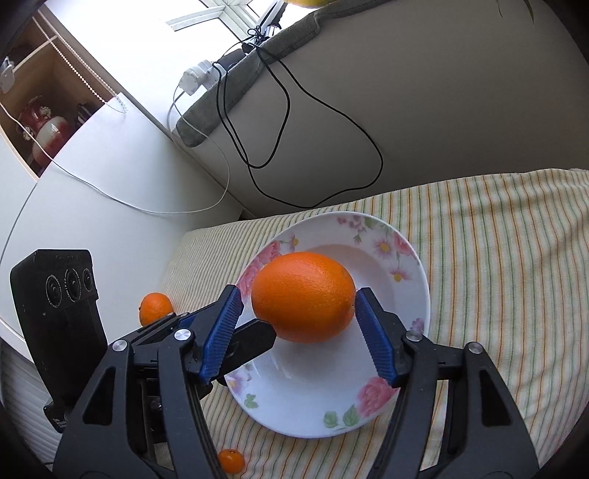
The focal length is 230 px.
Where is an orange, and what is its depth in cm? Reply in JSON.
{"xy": [304, 297], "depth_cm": 11.4}
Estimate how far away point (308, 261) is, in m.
0.13
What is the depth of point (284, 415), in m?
0.12
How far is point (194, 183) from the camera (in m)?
0.55
